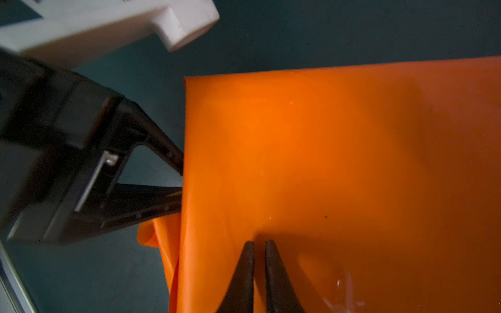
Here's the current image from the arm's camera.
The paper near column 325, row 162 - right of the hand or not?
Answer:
Yes.
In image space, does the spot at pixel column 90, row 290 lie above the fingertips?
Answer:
No.
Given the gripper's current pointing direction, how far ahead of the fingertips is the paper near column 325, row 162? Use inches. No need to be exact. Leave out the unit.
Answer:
1
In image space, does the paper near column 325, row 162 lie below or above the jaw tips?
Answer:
Above.
